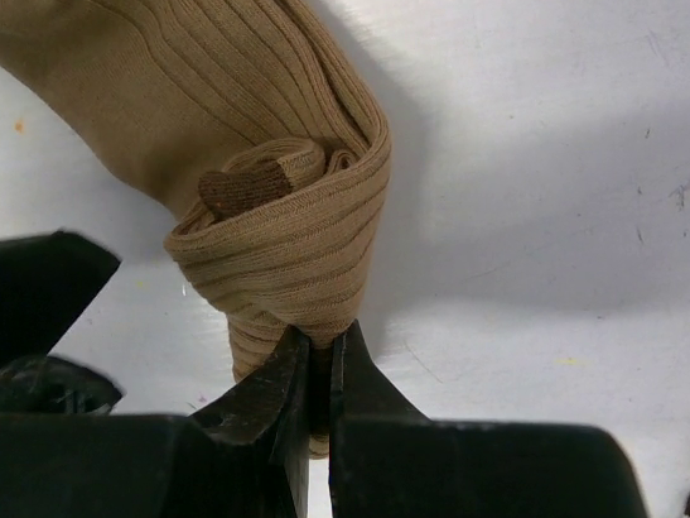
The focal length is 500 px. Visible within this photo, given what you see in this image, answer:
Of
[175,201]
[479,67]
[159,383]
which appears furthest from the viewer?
[159,383]

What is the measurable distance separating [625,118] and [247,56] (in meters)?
0.102

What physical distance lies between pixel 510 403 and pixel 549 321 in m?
0.034

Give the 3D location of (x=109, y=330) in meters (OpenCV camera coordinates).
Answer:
(-0.093, 0.028, 0.195)

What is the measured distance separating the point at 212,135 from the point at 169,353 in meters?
0.092

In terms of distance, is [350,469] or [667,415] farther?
[667,415]

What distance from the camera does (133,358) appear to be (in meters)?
0.197

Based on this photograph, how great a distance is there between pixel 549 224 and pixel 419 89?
55 mm

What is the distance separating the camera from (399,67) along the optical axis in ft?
0.455

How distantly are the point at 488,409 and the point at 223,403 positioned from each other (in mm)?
118

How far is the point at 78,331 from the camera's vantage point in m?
0.198

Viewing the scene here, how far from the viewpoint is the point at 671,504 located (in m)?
0.173

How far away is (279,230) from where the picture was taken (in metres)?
0.116

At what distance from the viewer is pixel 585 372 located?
16.1cm

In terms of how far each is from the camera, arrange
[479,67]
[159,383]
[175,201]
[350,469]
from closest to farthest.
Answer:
[350,469]
[479,67]
[175,201]
[159,383]

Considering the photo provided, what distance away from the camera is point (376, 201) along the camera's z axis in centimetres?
12.2

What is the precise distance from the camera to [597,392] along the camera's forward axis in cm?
16.3

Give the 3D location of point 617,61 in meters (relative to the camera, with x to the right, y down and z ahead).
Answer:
(0.070, -0.051, 0.128)

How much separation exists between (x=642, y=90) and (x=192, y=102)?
0.121 m

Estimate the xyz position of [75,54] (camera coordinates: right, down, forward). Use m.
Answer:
(-0.078, -0.059, 0.143)

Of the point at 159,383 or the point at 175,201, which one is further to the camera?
the point at 159,383

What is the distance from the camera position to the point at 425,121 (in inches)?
5.61
